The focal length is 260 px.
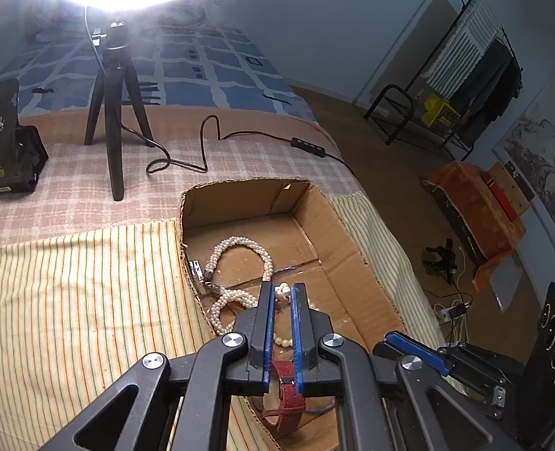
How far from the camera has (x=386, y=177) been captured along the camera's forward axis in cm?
131.7

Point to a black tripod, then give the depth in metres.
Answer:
[114, 108], 0.215 metres

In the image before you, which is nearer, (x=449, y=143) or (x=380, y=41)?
(x=380, y=41)

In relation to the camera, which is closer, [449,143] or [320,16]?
[320,16]

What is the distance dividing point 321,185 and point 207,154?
19.5cm

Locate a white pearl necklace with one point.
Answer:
[239,249]

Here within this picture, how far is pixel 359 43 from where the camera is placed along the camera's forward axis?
1447 millimetres

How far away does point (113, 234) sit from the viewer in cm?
23.1

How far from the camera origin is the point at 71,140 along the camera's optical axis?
0.278 metres

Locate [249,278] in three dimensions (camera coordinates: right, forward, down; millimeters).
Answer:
(-30, 267, 56)

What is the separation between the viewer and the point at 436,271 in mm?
992

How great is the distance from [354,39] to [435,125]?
964 mm

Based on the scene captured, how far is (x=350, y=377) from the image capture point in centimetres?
6.1

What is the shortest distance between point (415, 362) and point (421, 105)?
209.4 centimetres

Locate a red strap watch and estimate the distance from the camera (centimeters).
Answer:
(288, 403), 15.2 centimeters

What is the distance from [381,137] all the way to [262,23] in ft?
3.728

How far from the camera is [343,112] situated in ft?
5.481

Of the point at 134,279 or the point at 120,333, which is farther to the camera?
the point at 134,279

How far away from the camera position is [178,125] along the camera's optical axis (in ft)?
1.266

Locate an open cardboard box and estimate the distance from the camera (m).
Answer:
[367,278], 0.265 m

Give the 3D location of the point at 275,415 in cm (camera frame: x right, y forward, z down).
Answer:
(-0.3, 17.6, 16.3)
